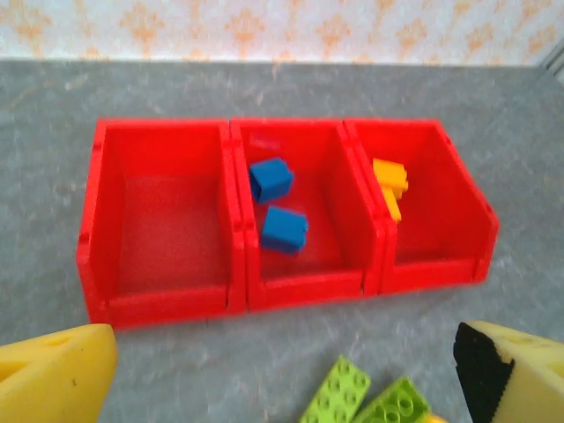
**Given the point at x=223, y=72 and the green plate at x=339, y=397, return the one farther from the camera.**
point at x=223, y=72

